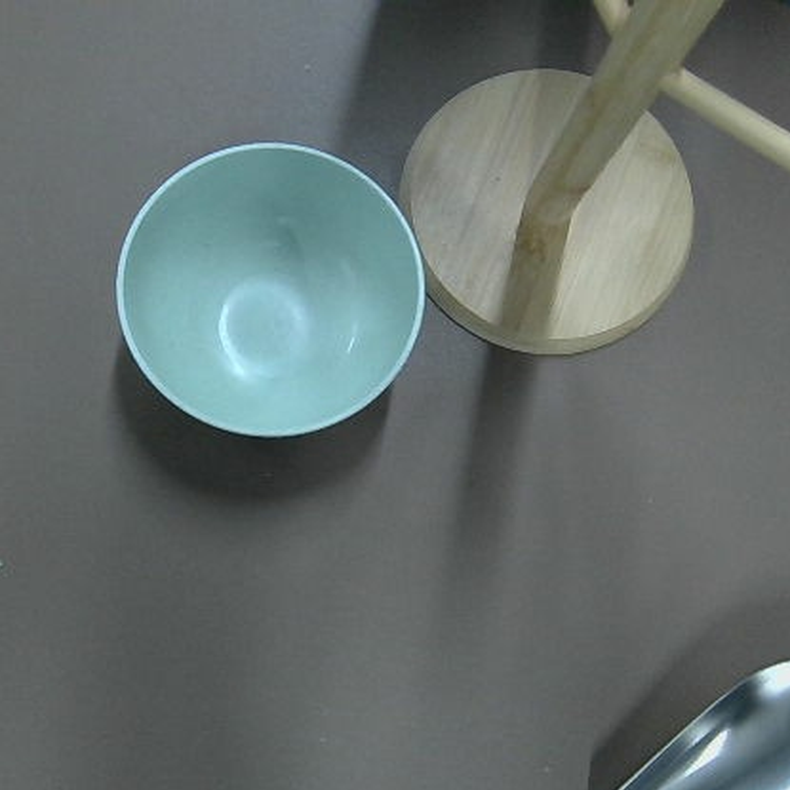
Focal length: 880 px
The pale green bowl is approximately 13cm in width.
The wooden stand located at (545, 191) is at a depth of 41cm.
